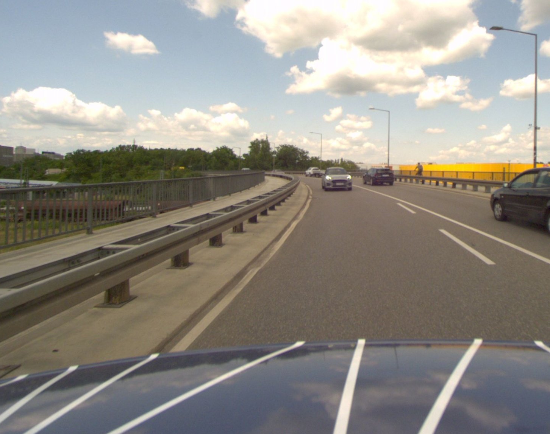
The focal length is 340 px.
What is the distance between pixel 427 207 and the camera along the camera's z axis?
491 inches

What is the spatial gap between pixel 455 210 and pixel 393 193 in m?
7.85

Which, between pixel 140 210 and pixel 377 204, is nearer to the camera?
pixel 140 210

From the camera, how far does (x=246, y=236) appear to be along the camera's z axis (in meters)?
8.56

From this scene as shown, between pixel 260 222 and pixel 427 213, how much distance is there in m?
5.62

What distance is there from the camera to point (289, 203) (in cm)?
1541

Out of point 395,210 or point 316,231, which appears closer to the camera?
point 316,231

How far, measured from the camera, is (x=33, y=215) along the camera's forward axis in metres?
6.83

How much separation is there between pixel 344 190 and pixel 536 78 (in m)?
13.1

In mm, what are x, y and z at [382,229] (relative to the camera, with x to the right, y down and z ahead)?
(2819, 372, 8822)

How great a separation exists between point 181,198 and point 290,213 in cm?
346

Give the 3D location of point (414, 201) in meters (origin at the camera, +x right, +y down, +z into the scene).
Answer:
(6.33, -0.62, 14.83)

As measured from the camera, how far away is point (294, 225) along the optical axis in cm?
1029

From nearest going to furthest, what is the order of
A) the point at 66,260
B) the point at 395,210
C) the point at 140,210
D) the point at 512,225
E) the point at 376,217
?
the point at 66,260 → the point at 512,225 → the point at 140,210 → the point at 376,217 → the point at 395,210

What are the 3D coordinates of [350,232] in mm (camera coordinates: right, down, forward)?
(1971, 419, 8809)

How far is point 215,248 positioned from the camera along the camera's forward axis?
6.76 meters

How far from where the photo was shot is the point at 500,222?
859 centimetres

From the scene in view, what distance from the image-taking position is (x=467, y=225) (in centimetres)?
855

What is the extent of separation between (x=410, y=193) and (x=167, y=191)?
525 inches

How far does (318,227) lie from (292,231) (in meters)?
0.91

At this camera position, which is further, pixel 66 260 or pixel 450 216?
pixel 450 216

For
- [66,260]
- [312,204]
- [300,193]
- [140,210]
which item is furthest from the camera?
[300,193]

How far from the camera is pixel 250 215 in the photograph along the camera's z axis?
7.91 m
